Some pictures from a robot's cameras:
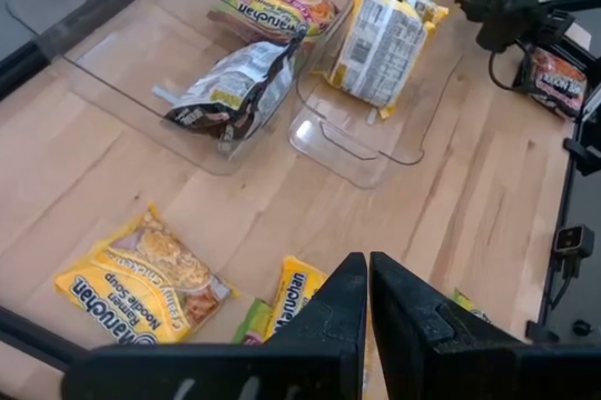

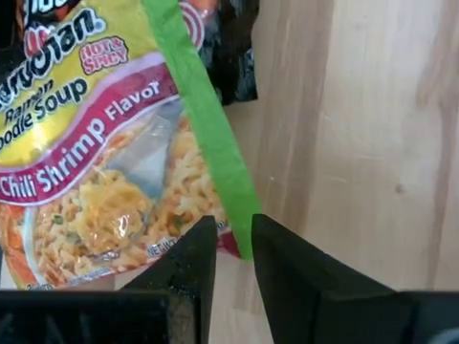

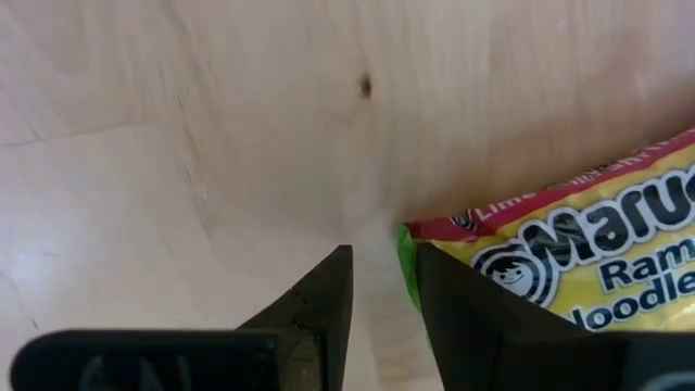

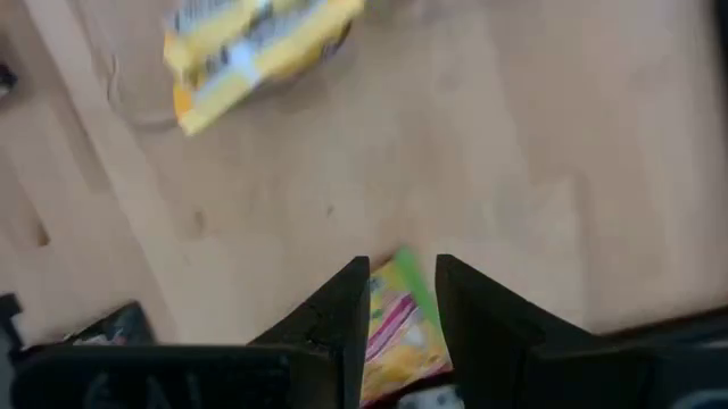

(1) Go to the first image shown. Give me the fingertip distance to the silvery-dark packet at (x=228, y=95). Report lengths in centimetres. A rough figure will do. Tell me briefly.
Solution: It measures 31 cm.
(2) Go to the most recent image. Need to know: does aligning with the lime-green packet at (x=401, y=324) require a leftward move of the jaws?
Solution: no
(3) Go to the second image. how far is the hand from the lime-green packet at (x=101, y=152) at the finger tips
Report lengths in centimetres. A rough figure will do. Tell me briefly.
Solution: It's 6 cm.
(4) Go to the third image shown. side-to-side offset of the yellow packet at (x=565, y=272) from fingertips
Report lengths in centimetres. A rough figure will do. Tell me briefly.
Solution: Something like 5 cm to the right.
